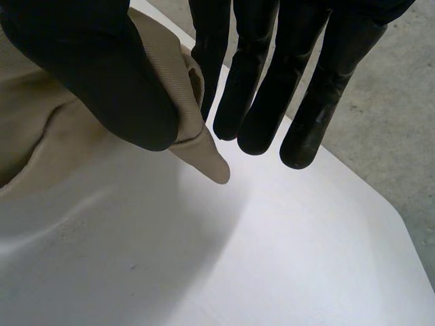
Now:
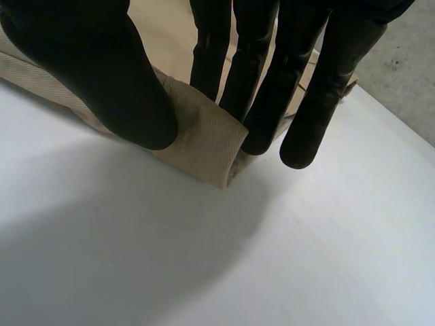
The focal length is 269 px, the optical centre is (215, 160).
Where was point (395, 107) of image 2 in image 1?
hidden
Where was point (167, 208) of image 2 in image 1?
out of view
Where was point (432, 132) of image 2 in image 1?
hidden
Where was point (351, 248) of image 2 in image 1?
[204, 276]
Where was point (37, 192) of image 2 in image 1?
out of view
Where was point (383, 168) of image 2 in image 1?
[253, 172]
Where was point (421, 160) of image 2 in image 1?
hidden
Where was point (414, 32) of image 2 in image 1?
hidden
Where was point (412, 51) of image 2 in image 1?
hidden
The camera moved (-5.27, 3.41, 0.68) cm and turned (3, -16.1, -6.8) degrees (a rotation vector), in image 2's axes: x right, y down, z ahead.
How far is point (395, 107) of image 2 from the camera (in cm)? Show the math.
Match in image 1: hidden, so can't triangulate
Depth by eye: about 57.0 cm
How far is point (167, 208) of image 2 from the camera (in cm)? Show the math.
Match in image 1: out of view, so can't triangulate
Depth by eye: about 12.0 cm
